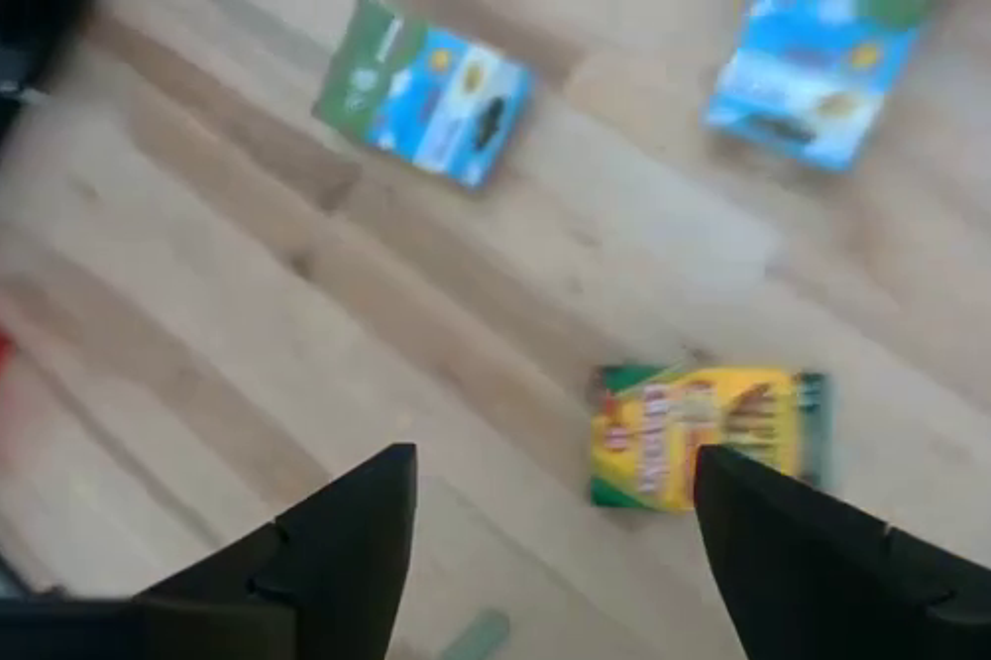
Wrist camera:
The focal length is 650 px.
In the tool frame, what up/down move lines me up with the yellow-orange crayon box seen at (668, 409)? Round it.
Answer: Shift 8 cm down.
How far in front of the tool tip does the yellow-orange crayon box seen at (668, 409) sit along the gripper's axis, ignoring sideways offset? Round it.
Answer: Roughly 19 cm ahead of the tips.
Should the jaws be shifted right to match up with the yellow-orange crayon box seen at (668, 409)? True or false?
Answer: true
